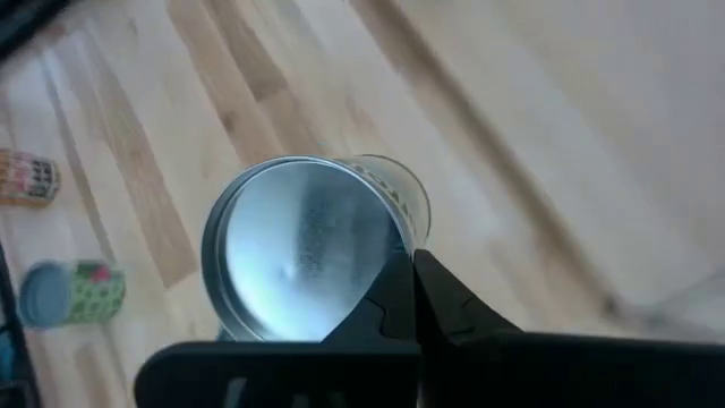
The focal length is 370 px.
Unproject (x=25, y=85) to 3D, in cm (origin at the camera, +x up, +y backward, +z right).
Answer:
(15.8, -47.5, -45.0)

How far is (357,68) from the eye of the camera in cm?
34.9

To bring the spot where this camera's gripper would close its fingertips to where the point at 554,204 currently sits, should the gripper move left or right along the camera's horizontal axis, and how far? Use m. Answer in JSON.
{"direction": "right", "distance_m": 0.112}

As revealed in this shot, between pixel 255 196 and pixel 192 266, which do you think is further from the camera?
pixel 192 266

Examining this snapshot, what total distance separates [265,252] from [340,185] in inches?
1.35

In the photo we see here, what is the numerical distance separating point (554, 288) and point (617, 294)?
0.171ft

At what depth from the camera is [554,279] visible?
278mm

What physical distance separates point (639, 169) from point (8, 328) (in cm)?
62.4

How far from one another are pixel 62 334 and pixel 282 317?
1.360 feet

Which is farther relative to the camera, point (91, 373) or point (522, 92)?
point (91, 373)

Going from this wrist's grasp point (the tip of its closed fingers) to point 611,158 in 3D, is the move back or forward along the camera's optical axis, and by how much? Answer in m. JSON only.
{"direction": "forward", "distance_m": 0.128}

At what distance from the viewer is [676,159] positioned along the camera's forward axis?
22.7 centimetres

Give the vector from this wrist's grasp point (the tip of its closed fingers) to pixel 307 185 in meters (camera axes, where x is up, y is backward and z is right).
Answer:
(0.026, -0.014, -0.031)

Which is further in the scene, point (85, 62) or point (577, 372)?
point (85, 62)

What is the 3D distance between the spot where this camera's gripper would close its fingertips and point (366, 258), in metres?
0.02

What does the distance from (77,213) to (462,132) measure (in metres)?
0.43

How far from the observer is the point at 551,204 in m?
0.24

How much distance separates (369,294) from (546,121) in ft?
0.74

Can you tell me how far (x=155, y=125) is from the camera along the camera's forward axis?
1.329 ft

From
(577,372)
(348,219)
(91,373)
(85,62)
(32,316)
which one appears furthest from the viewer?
(85,62)

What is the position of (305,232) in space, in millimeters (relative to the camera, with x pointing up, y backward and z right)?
(-9, -124, -22)

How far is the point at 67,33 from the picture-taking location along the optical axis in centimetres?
46.9

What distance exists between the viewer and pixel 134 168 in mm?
403

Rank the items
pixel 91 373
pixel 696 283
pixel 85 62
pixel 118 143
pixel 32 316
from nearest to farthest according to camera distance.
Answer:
pixel 696 283, pixel 32 316, pixel 91 373, pixel 118 143, pixel 85 62

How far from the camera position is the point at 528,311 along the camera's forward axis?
0.28 metres

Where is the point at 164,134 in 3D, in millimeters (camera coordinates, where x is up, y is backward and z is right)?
(79, -399, -224)

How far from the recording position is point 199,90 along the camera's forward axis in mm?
396
